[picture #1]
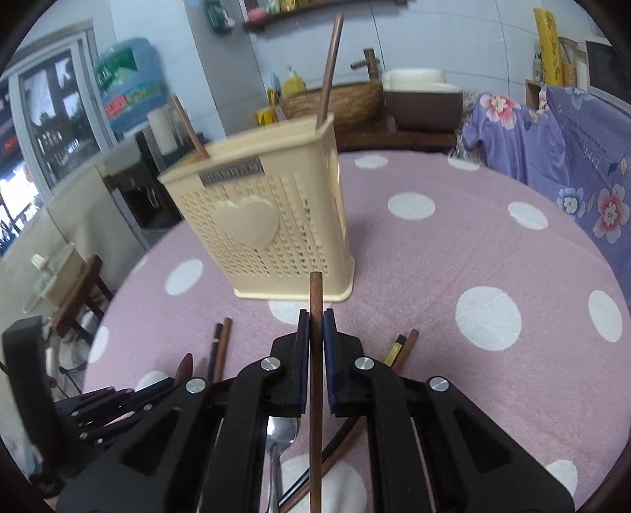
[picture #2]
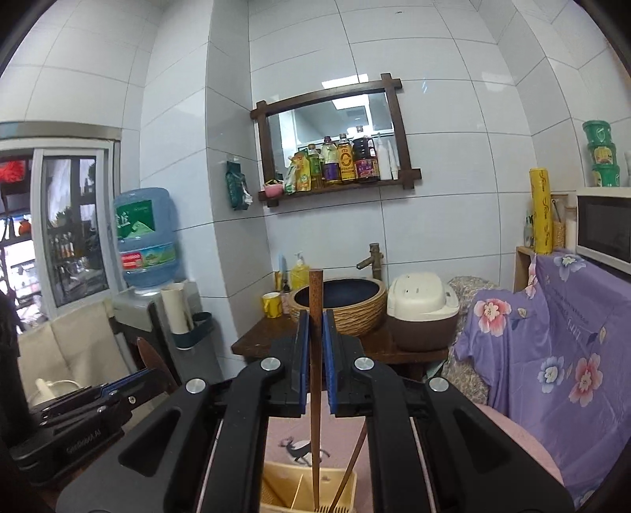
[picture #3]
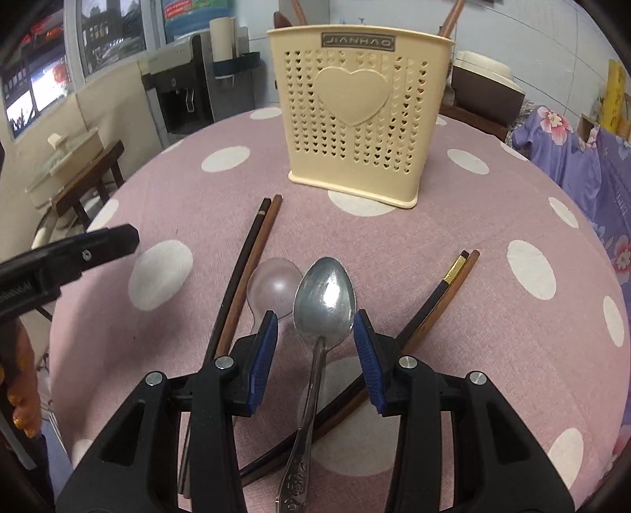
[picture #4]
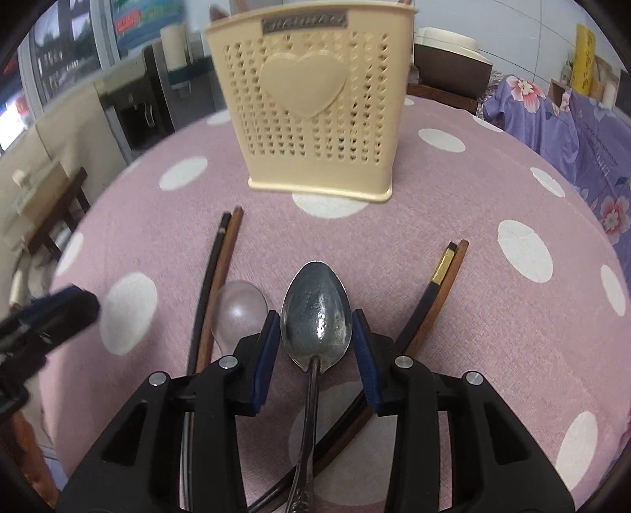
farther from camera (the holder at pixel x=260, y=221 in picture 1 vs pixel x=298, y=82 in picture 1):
Pixel x=298, y=82 in picture 1.
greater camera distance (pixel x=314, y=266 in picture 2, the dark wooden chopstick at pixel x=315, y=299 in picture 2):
Pixel x=314, y=266 in picture 2.
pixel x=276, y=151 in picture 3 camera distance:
29 centimeters.
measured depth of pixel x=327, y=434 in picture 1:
14 centimeters.
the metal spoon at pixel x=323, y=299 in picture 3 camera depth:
13 centimeters.
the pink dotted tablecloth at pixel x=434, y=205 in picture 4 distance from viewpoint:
19 centimeters.
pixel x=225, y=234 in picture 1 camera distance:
20 centimeters.
